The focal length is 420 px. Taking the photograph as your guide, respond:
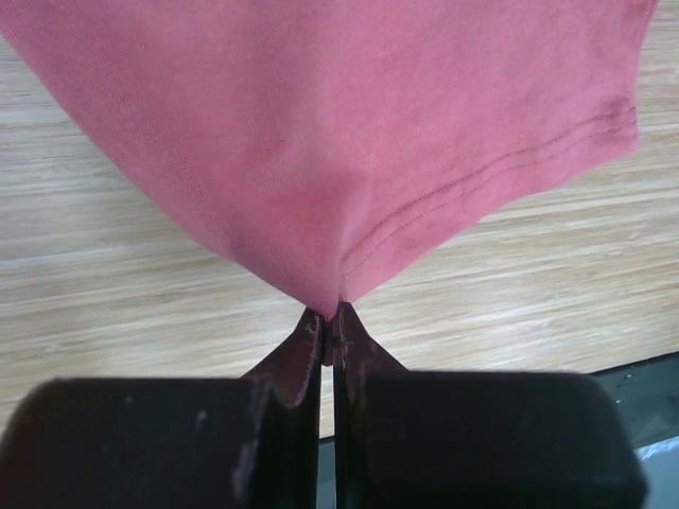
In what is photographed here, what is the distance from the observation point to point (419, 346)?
0.720ft

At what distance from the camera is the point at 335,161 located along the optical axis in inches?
5.91

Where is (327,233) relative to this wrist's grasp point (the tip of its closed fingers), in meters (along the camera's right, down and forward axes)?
(-0.002, -0.027, 0.006)

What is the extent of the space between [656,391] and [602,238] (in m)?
0.18

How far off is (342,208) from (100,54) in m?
0.09

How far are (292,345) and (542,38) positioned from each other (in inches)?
5.56

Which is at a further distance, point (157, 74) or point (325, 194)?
point (325, 194)

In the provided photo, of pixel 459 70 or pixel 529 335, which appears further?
pixel 529 335

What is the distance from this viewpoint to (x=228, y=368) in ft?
0.63

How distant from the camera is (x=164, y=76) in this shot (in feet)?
0.41

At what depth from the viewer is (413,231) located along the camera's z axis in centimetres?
17.4

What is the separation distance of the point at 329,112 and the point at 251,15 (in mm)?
37

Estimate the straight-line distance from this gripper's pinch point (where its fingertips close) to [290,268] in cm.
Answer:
2.0

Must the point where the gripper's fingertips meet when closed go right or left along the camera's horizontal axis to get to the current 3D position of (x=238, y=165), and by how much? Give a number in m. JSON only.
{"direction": "left", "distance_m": 0.031}

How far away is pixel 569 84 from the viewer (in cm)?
16.2

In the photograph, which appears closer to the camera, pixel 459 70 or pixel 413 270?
pixel 459 70

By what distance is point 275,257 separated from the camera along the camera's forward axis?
15.0cm

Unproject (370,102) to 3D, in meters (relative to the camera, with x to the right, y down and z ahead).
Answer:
(0.011, -0.054, 0.145)

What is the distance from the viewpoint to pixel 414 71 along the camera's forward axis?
0.472 ft

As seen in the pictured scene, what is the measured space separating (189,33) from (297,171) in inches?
2.09

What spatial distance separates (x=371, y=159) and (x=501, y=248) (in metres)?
0.09

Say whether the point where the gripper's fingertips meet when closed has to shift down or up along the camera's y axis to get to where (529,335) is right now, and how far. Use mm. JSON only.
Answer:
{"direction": "down", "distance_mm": 28}

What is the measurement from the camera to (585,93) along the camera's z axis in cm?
16.5

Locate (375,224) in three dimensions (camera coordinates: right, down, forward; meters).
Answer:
(0.014, -0.013, 0.168)

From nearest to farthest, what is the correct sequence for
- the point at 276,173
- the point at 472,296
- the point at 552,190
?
1. the point at 276,173
2. the point at 552,190
3. the point at 472,296

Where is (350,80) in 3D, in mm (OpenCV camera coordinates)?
(3, -59, 139)

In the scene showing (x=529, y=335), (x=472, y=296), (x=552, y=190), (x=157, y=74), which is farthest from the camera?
(x=529, y=335)
